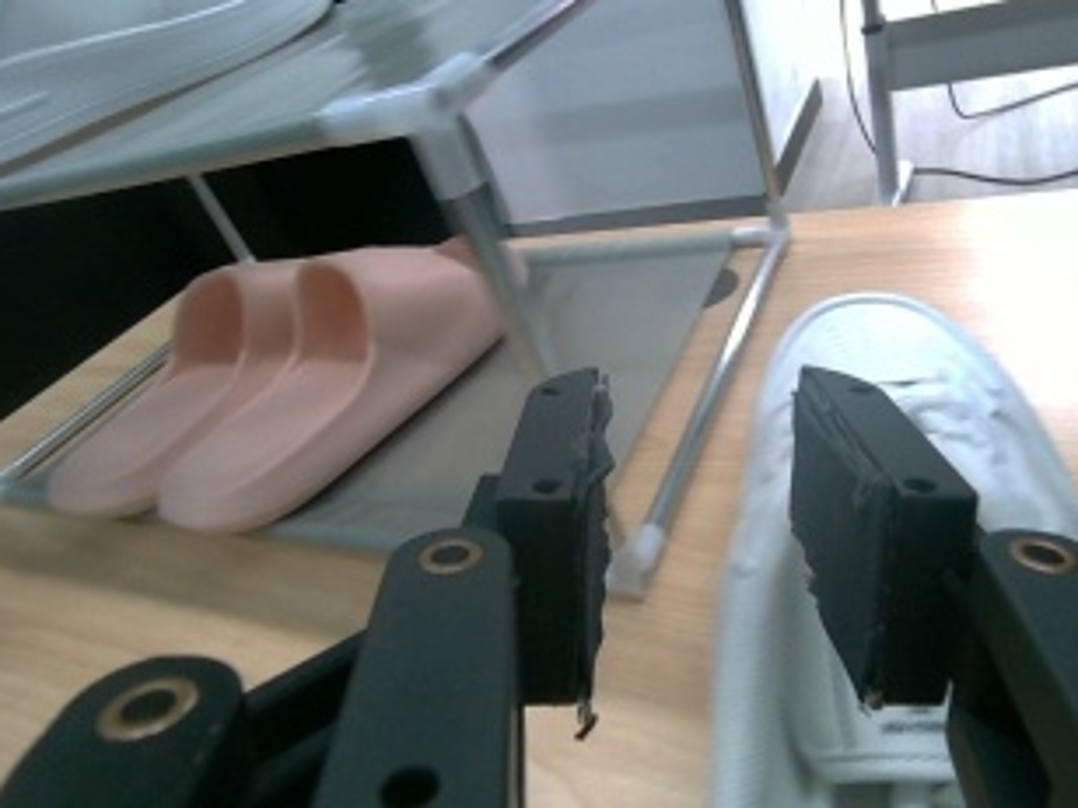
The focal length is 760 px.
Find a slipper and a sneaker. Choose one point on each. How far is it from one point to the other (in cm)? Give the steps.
Slipper: at (232, 320), depth ≈ 47.6 cm
Sneaker: at (810, 750), depth ≈ 16.8 cm
Difference in the image plane ≈ 31.6 cm
Depth difference = 47.6 - 16.8 = 30.8 cm
Total distance = √(difference in the image plane² + depth difference²) = √(31.6² + 30.8²) = 44.1 cm
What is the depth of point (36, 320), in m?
1.250
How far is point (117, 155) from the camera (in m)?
0.249
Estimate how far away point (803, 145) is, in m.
2.116
